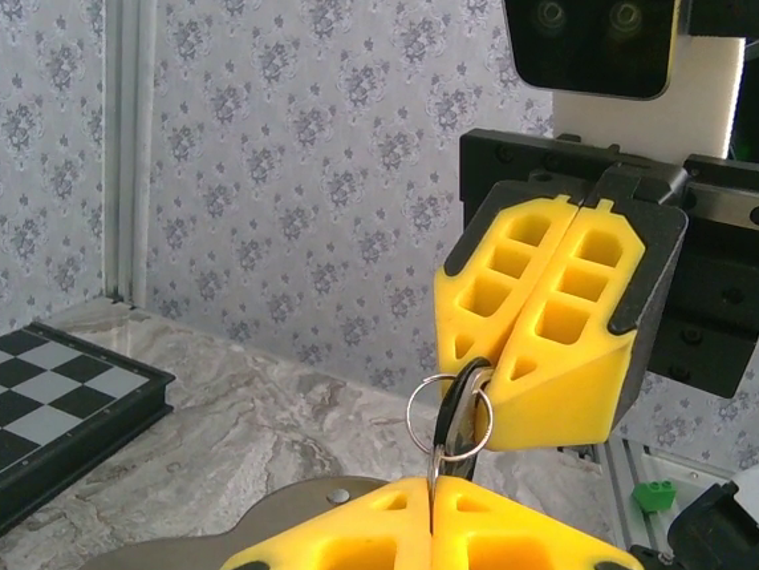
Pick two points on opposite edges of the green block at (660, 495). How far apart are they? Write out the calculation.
Real span ~ 4.5 cm
Opposite edges: (635, 499), (676, 494)
Span in the image = sqrt((676 - 635)**2 + (499 - 494)**2) = 41 px
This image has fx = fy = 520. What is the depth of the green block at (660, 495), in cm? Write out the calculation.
Distance from the camera = focal length * real span / span in the image = 520 * 4.5 / 41 = 57.1 cm
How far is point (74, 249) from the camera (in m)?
0.70
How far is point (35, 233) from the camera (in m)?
0.63
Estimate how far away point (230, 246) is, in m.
0.75
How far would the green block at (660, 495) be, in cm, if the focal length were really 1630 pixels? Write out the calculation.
Distance from the camera = focal length * real span / span in the image = 1630 * 4.5 / 41 = 178.9 cm
